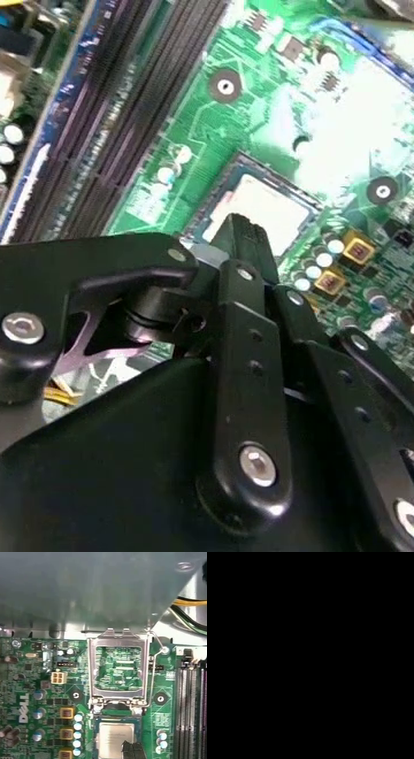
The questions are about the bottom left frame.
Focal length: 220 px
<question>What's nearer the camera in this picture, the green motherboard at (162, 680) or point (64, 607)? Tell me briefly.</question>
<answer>Going with point (64, 607).</answer>
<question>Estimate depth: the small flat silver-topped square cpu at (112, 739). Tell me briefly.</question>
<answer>The small flat silver-topped square cpu at (112, 739) sits about 0.185 m away.</answer>
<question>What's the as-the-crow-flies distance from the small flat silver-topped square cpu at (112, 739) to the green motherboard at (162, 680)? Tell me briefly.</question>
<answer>0.068 m</answer>
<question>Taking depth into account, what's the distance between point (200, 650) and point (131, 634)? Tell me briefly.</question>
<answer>About 0.058 m, straight-line.</answer>
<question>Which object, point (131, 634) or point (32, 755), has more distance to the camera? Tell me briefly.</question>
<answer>Point (32, 755).</answer>
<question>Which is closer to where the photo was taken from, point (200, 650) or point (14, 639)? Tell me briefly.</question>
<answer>Point (200, 650), I think.</answer>
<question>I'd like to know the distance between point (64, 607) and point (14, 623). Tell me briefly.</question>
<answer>About 0.078 m.</answer>
